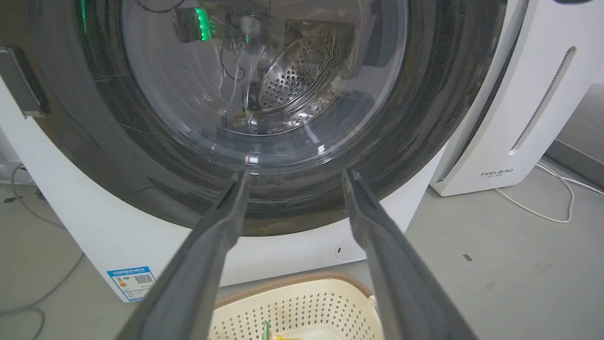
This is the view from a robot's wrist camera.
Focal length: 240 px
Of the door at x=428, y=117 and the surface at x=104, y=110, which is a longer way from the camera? the door at x=428, y=117
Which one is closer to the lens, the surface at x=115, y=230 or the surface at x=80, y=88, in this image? the surface at x=80, y=88
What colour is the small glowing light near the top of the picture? Green
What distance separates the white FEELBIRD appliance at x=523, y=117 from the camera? 62.4 cm
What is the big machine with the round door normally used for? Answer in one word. Laundry
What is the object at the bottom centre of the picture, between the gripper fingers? It is a cream plastic basket with small holes in it.
